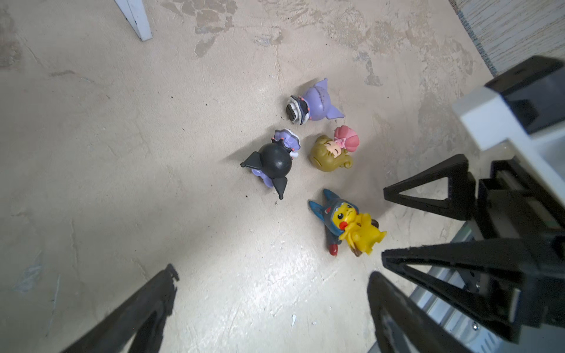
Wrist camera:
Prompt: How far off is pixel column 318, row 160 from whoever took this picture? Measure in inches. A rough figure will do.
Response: 8

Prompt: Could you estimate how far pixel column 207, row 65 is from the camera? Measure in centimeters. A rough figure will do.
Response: 23

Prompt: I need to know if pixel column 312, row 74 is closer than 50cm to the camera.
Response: yes

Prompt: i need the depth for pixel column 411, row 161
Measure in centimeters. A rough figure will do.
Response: 29

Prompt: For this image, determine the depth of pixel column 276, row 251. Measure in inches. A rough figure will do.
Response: 8

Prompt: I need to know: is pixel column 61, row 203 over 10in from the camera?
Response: no

